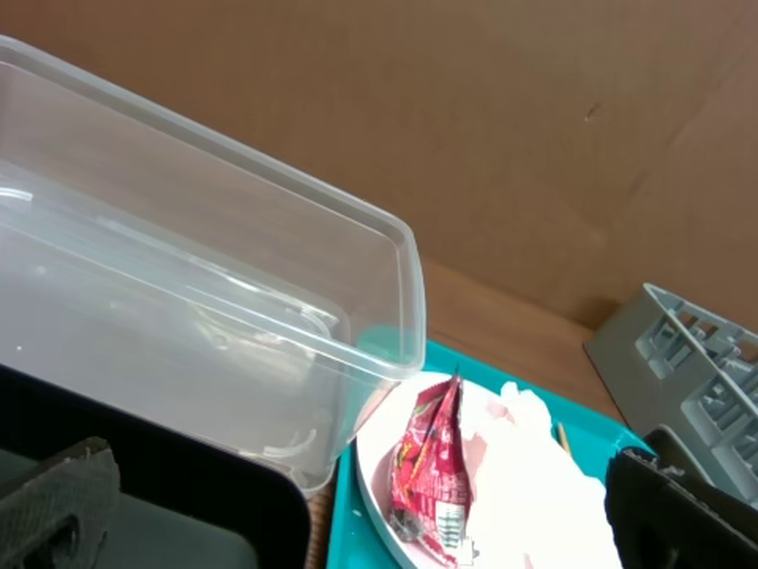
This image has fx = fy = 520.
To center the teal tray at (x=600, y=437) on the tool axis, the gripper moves 21.4cm right and 25.6cm down.
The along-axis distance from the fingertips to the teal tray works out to 28.8cm.
